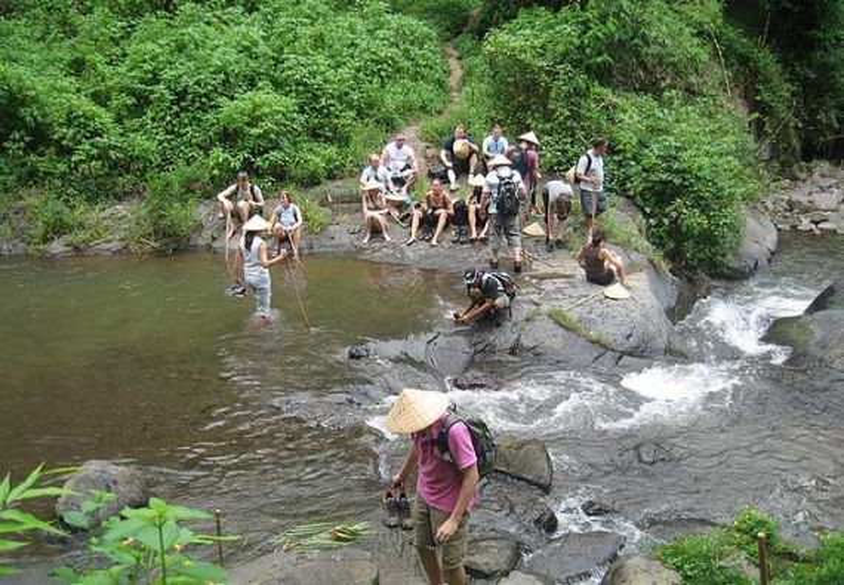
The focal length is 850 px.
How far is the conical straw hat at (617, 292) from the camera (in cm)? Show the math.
Edge pixels: (603, 294), (628, 290)
Physical span ≈ 36.9 cm
Apparent span = √((628 - 603)² + (294 - 290)²) = 25 px
Depth = focal length × physical span / apparent span = 850 × 36.9 / 25 = 1254.6 cm
